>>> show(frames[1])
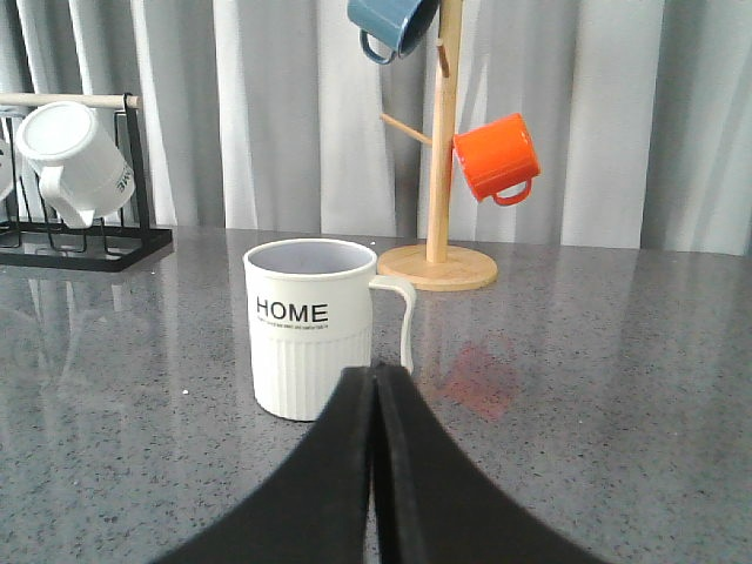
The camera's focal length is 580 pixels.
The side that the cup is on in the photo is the left.
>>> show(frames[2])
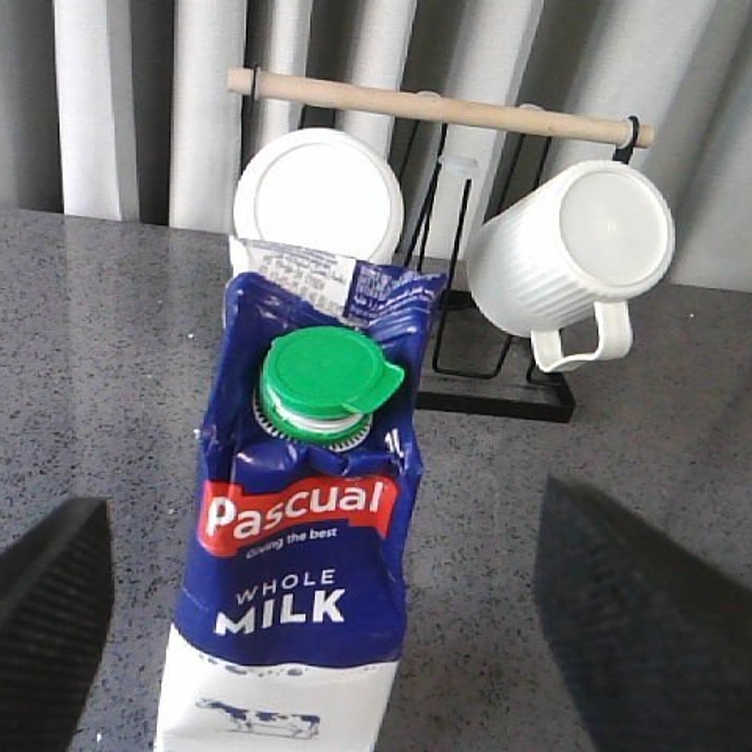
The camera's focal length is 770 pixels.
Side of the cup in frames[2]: right.
